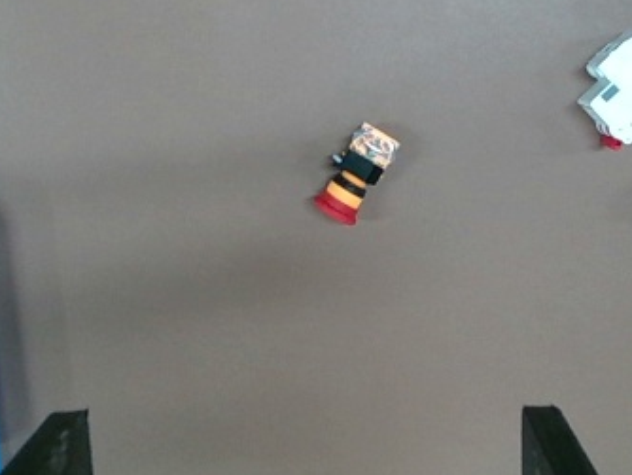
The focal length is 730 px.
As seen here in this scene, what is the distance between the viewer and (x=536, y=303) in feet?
1.97

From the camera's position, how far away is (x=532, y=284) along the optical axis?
0.60m

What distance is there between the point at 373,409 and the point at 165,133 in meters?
0.29

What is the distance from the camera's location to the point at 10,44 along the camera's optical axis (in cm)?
58.1

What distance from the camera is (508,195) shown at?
0.58 m

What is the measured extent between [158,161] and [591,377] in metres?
0.40

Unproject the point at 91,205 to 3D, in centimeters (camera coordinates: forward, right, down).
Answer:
(60.9, -18.3, -2.7)

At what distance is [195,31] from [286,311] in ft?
0.78

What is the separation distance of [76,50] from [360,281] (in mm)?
293

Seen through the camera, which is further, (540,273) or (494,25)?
(540,273)

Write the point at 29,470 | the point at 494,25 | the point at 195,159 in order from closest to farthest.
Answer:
the point at 29,470, the point at 494,25, the point at 195,159

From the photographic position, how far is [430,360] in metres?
0.62

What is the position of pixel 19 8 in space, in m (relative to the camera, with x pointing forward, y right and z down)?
(0.573, -0.234, -0.181)

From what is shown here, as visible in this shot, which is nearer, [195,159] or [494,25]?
[494,25]

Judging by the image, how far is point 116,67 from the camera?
57.9cm

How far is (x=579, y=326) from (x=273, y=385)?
0.26m

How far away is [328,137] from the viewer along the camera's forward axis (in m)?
0.58

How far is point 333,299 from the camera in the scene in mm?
613

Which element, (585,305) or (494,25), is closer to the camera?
(494,25)

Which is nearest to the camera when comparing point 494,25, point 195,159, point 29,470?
point 29,470

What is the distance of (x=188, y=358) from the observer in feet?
2.09

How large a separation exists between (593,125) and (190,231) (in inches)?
13.18

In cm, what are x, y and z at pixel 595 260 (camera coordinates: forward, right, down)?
(58.8, 22.7, 1.8)
